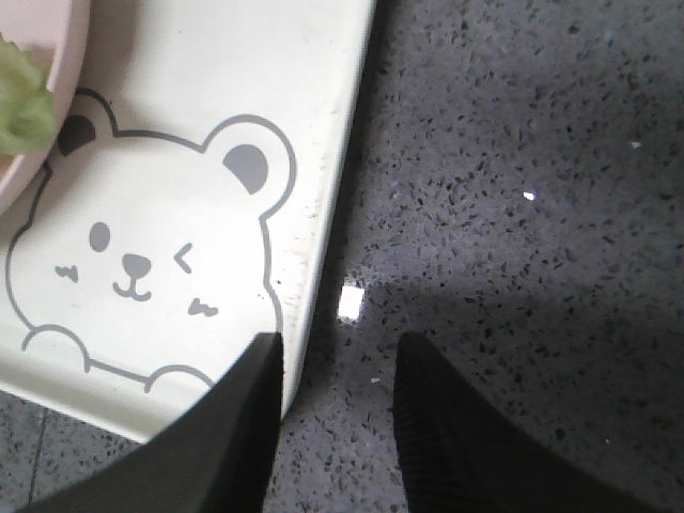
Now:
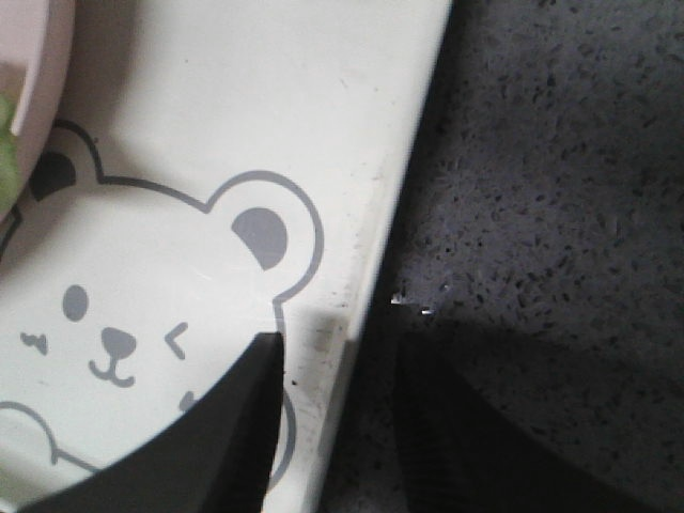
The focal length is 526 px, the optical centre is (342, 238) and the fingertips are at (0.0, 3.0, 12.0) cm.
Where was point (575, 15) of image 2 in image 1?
out of view
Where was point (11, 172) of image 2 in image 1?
[48, 116]
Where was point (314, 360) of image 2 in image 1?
[294, 261]
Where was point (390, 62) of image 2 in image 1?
[341, 17]
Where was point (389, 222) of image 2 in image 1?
[347, 147]
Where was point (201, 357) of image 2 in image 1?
[204, 270]
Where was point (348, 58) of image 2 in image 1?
[308, 17]
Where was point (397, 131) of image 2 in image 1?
[348, 74]
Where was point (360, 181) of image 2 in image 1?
[322, 115]
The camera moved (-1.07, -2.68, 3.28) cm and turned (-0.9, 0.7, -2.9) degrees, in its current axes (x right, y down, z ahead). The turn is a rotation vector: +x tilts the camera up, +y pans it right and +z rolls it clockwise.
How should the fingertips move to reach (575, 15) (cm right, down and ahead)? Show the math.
In image 1: out of view, so can't triangulate
Estimated depth ≈ 12.0 cm
Right of the camera = (x - centre x) × depth / focal length = (575 - 342) × 12.0 / 526 = 5.3 cm
Down from the camera = (y - centre y) × depth / focal length = (15 - 238) × 12.0 / 526 = -5.1 cm
Offset = (right, down, depth) - fingertips = (5.3, -5.1, 12.0) - (0.0, 3.0, 12.0) = (5.3, -8.1, 0.0) cm
If I closed now, would that point be between the fingertips? no
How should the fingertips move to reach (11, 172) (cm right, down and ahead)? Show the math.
In image 1: (48, 116)
Lens distortion: small
Without the rotation = (48, 116) rotated by (0.9, -0.7, 2.9) degrees = (45, 91)
Shift in y = 91 - 172 = -81 px
Pixels from centre = 91 - 238 = -147 px
Depth = (focal length × move down - pixels from centre × move ahead) / shift = (526 × (-2.68) - (-147) × 3.28) / (-81) = (-1409.68 - (-482.16)) / (-81) = -927.52 / (-81) = 11.5 cm
Right of the camera = (x - centre x) × depth / focal length = (11 - 342) × 11.5 / 526 = -7.2 cm
Down from the camera = (y - centre y) × depth / focal length = (172 - 238) × 11.5 / 526 = -1.4 cm
Offset = (right, down, depth) - fingertips = (-7.2, -1.4, 11.5) - (0.0, 3.0, 12.0) = (-7.2, -4.4, -0.5) cm
If I closed now, would that point be between the fingertips? no
